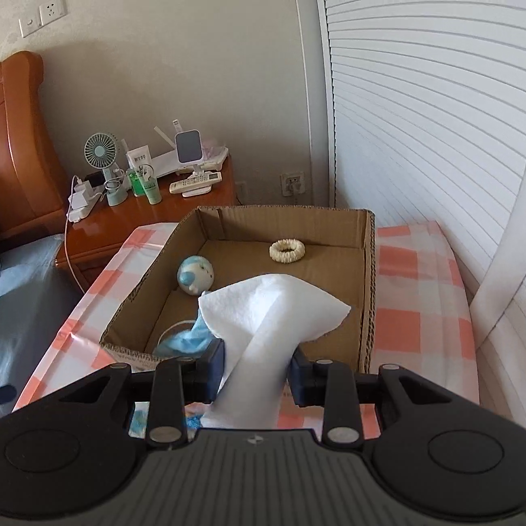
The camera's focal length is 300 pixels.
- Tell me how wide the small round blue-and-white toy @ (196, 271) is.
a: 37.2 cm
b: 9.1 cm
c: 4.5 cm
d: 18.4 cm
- c: 4.5 cm
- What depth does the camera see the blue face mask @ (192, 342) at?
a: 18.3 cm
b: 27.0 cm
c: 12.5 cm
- b: 27.0 cm
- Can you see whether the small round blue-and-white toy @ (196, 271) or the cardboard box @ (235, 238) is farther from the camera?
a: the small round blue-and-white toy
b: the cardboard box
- b: the cardboard box
